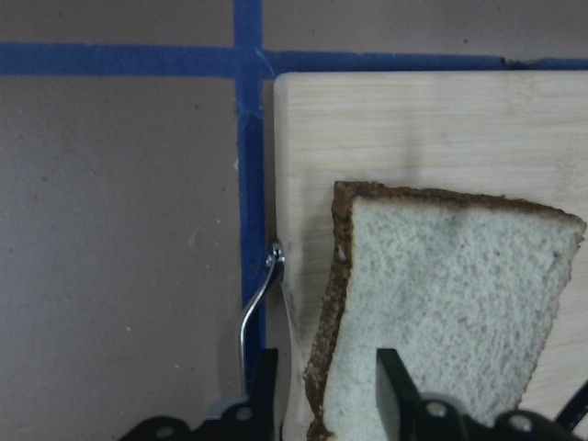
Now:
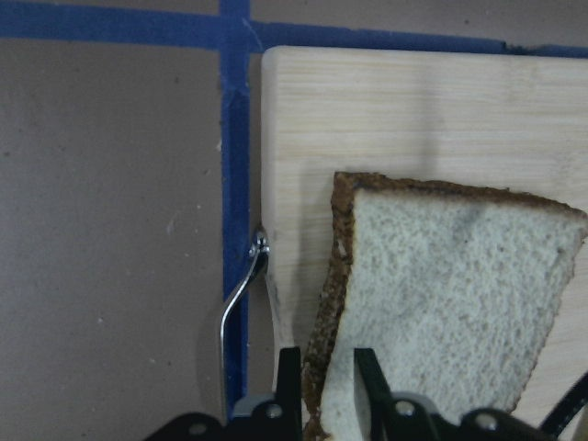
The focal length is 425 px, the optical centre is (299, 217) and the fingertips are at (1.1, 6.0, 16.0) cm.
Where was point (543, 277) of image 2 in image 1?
[540, 280]
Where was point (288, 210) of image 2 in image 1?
[302, 223]
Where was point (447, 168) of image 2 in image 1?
[451, 178]
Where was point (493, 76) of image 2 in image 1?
[492, 91]
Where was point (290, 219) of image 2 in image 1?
[304, 230]
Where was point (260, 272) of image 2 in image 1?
[276, 280]
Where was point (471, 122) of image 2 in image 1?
[472, 135]
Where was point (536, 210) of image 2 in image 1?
[530, 216]
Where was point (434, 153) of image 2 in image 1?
[437, 165]
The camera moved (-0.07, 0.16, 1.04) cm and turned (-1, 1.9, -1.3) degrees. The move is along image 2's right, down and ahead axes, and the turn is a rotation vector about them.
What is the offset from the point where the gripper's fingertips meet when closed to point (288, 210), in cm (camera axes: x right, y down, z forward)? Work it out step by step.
Same point in image 1: (302, 223)
Lens distortion: small
Corrected for the turn = (302, 223) rotated by (1, -1.9, 1.3) degrees = (288, 215)
Shift in y = 215 - 210 = 5 px, too small to triangulate
Depth by eye: about 14.6 cm
Right of the camera = (x - centre x) * depth / focal length = (288 - 299) * 14.6 / 425 = -0.4 cm
Down from the camera = (y - centre y) * depth / focal length = (210 - 217) * 14.6 / 425 = -0.2 cm
Offset = (right, down, depth) - fingertips = (-0.4, -0.2, 14.6) - (1.1, 6.0, 16.0) = (-1.5, -6.2, -1.4) cm
Is that point where the fingertips would close? no
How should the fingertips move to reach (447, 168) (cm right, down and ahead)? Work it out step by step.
Same point in image 1: (451, 178)
Lens distortion: small
Corrected for the turn = (451, 178) rotated by (1, -1.9, 1.3) degrees = (436, 174)
Shift in x = 436 - 447 = -11 px
Pixels from centre = 436 - 299 = 137 px
Depth = (focal length * move right - pixels from centre * move ahead) / shift = (425 * (-0.07) - 137 * 1.04) / (-11) = (-29.75 - 142.48) / (-11) = -172.23 / (-11) = 15.7 cm
Right of the camera = (x - centre x) * depth / focal length = (447 - 299) * 15.7 / 425 = 5.5 cm
Down from the camera = (y - centre y) * depth / focal length = (168 - 217) * 15.7 / 425 = -1.8 cm
Offset = (right, down, depth) - fingertips = (5.5, -1.8, 15.7) - (1.1, 6.0, 16.0) = (4.4, -7.8, -0.3) cm
Is that point where the fingertips would close? no
